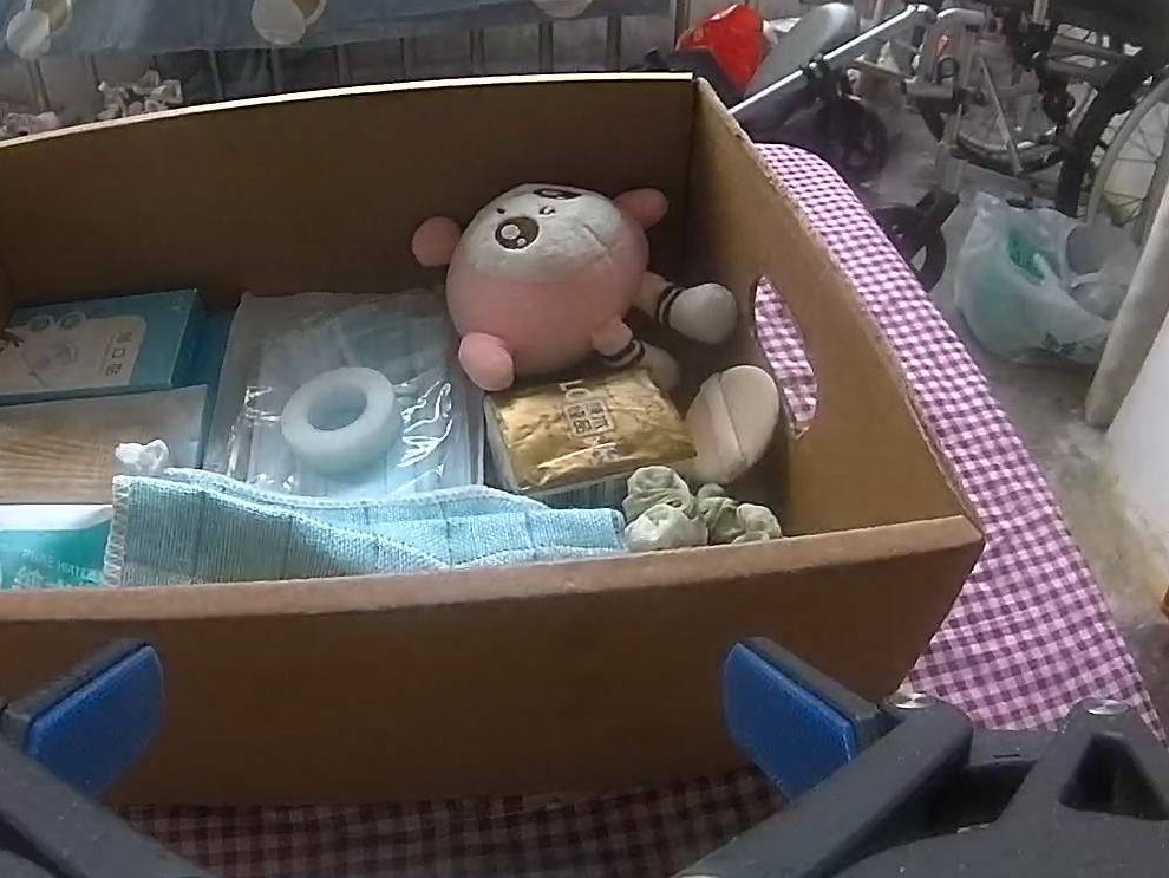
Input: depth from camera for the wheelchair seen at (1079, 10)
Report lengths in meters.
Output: 0.833 m.
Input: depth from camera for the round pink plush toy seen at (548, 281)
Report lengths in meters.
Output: 0.369 m.
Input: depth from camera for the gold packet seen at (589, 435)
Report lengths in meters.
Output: 0.348 m.
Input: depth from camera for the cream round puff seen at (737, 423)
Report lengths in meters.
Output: 0.349 m.
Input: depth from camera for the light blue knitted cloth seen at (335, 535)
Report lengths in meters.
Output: 0.265 m.
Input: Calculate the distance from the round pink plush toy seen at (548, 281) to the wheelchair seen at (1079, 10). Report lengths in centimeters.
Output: 102.3 cm.
